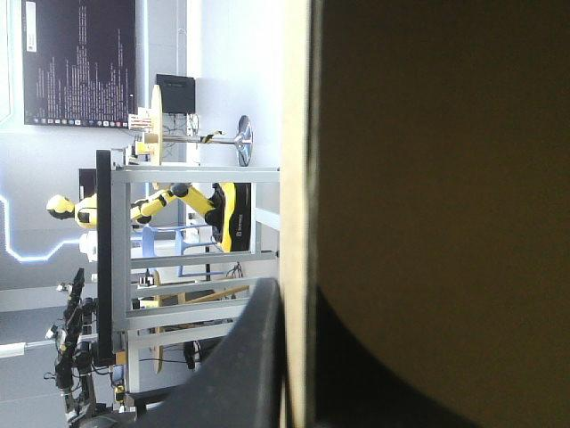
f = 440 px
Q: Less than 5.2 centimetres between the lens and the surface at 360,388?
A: No.
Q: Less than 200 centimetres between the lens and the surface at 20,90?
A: No.
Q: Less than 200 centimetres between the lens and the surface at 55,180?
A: No.
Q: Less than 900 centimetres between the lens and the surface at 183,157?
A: Yes.
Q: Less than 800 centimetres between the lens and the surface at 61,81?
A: Yes.
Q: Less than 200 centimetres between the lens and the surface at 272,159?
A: No.
